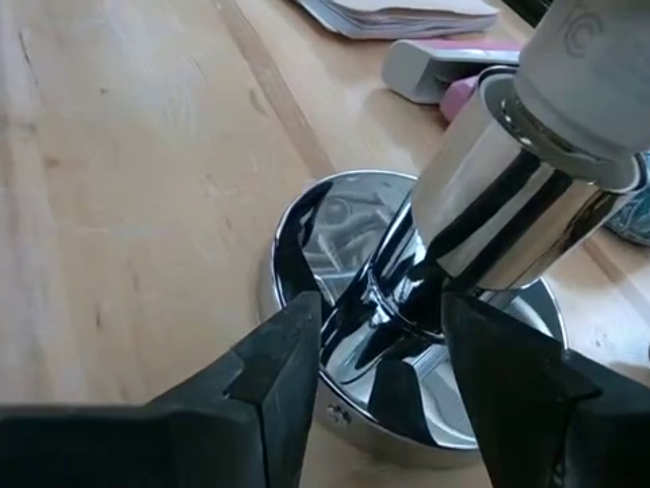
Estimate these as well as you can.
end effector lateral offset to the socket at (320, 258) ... left: 2.0 centimeters
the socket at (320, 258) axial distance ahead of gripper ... 3.1 centimeters
